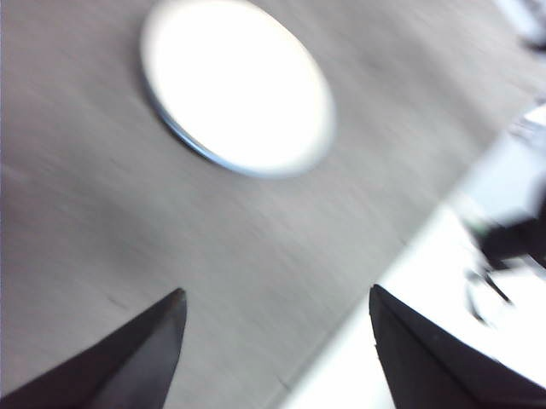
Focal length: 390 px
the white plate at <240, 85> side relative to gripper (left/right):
left
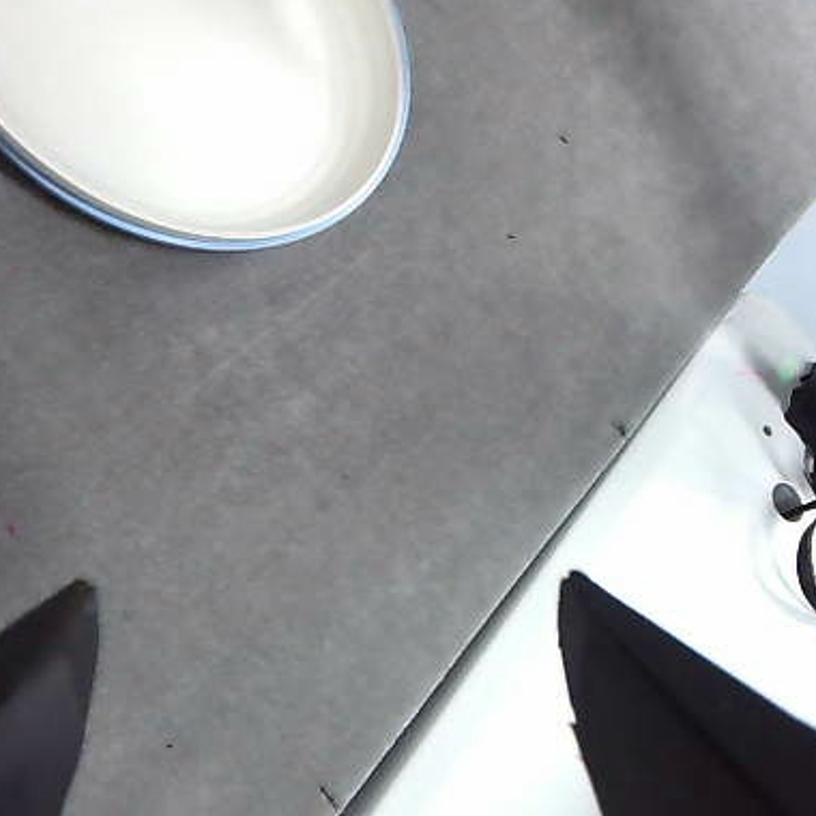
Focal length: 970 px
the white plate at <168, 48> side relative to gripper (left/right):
left
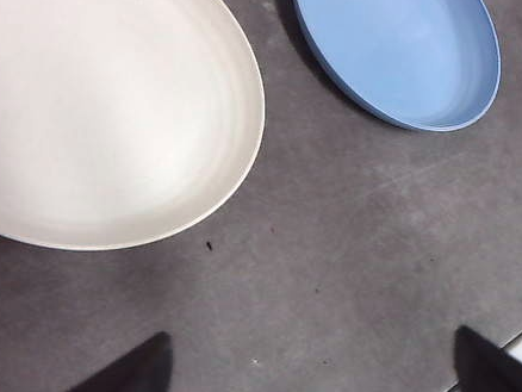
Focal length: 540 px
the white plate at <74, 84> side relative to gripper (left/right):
left
